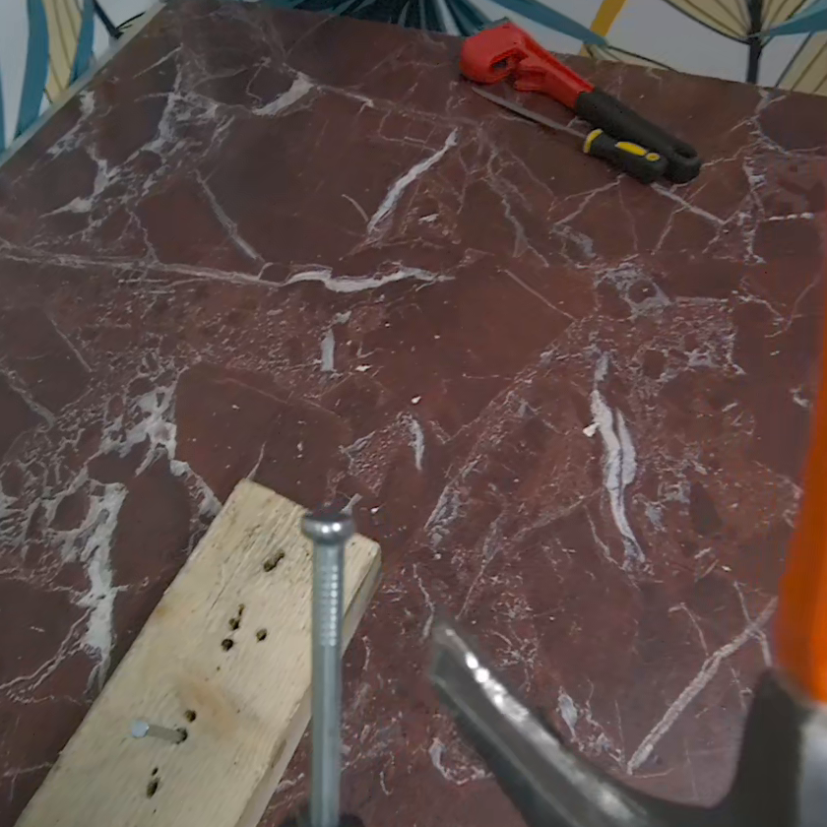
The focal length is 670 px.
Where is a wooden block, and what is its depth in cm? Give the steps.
Location: (147, 811)
Opposite edges: (94, 703), (262, 812)
Size in the image = √((262 − 94)² + (812 − 703)²) = 200 px
Actual size ≈ 8.3 cm
Distance from the camera = focal length × actual size / size in the image = 670 × 8.3 / 200 = 27.8 cm
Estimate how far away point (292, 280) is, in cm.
46.2
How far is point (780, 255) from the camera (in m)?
0.432
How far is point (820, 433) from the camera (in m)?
0.082
